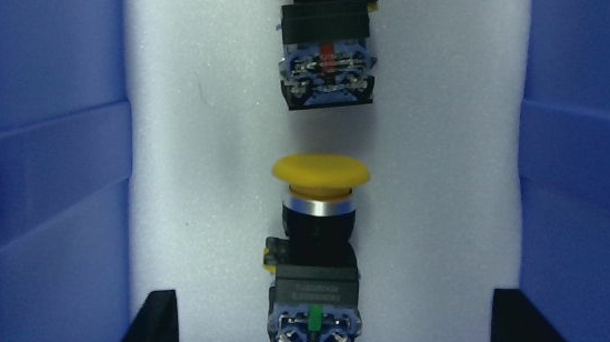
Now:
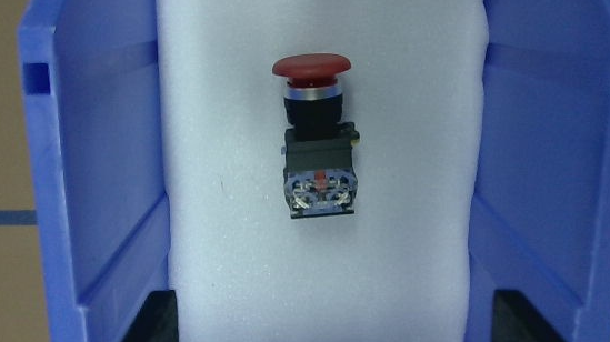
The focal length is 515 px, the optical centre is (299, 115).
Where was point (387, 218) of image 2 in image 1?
[411, 131]
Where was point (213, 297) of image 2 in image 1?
[187, 239]
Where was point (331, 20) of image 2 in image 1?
out of view
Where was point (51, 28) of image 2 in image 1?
out of view
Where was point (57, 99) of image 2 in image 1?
out of view
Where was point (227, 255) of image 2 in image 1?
[205, 183]
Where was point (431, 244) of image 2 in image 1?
[469, 167]
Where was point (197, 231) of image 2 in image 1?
[166, 150]
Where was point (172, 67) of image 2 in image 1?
out of view
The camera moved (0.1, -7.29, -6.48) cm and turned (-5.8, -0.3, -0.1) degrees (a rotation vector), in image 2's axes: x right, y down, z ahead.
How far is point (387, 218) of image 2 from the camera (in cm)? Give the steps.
In image 1: (411, 131)
Lens distortion: small
Corrected for the turn = (411, 131) rotated by (5.8, 0.3, 0.1) degrees = (414, 79)
Parallax in y = 79 - 218 = -139 px
Pixels from centre = 79 - 115 = -36 px
Depth = (focal length * move down - pixels from centre * move ahead) / parallax = (515 * (-7.29) - (-36) * (-6.48)) / (-139) = (-3754.35 - 233.28) / (-139) = -3987.63 / (-139) = 28.7 cm
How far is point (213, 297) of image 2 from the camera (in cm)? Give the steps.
In image 1: (187, 239)
Lens distortion: small
Corrected for the turn = (187, 239) rotated by (5.8, 0.3, 0.1) degrees = (192, 185)
Parallax in y = 185 - 297 = -112 px
Pixels from centre = 185 - 115 = 70 px
Depth = (focal length * move down - pixels from centre * move ahead) / parallax = (515 * (-7.29) - 70 * (-6.48)) / (-112) = (-3754.35 - (-453.6)) / (-112) = -3300.75 / (-112) = 29.5 cm
